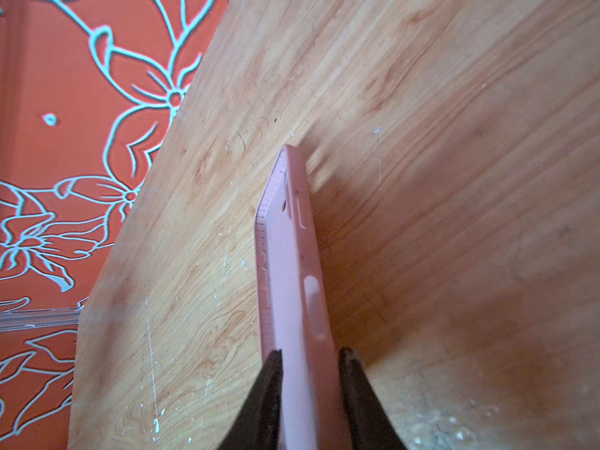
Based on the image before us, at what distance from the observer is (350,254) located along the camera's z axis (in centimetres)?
14.0

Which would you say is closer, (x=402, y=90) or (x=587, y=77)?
(x=587, y=77)

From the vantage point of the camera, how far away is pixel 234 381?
0.20 metres

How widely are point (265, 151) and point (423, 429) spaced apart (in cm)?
19.2

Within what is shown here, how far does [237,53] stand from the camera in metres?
0.28

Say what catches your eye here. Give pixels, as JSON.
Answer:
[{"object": "pink phone case", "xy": [290, 273]}]

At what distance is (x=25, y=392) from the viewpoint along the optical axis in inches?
26.08

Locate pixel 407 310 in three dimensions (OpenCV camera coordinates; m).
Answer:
(0.050, 0.036, 0.114)

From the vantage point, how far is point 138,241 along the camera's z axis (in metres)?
0.45

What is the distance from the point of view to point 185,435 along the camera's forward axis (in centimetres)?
24.3

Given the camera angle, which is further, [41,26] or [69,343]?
[69,343]

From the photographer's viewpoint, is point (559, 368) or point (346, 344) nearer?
point (559, 368)

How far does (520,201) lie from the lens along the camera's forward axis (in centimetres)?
9.1

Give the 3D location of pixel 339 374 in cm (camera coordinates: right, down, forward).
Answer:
(1.3, 4.6, 8.4)

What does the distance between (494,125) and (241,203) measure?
18.6 cm

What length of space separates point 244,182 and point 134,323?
317mm

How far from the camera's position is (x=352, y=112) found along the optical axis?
15.2 centimetres

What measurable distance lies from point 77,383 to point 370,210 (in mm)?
845
